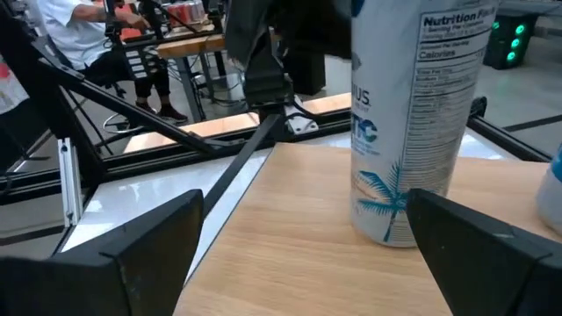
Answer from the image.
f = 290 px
**Checking: how far is pixel (327, 71) from my camera right now? I need it in m. A rough figure will do.**
3.3m

**Determine the distance from pixel (236, 104) to pixel (105, 17). I need it in m. A rough figure will do.**
1.1m

**At what distance from the camera does pixel (543, 37) appear? I need it in m. A rough figure will do.**
2.8m

**Find the depth of pixel (236, 104). I need it in m. A rough figure will do.**
2.5m

**Report the depth value at pixel (105, 17). I need it in m. A rough figure will do.**
1.7m

**So how far away from us is pixel (217, 92) in this picture? I need it in m. A rough figure will do.**
2.8m

